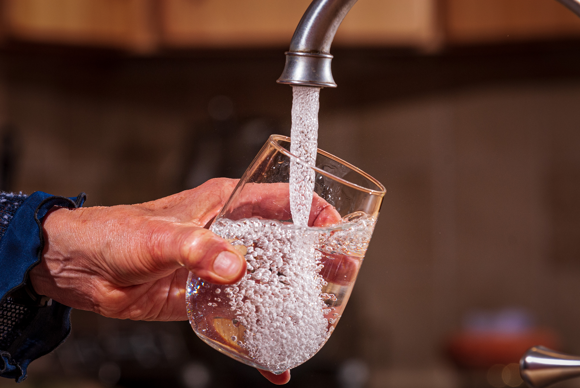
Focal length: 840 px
Operator: Can you estimate how long the clear glass tumbler is? [inches] Round it. Format: JSON
Robot: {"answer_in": 4}
Operator: Quick one: is the clear glass tumbler under 6 in wide? Format: JSON
Robot: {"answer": true}
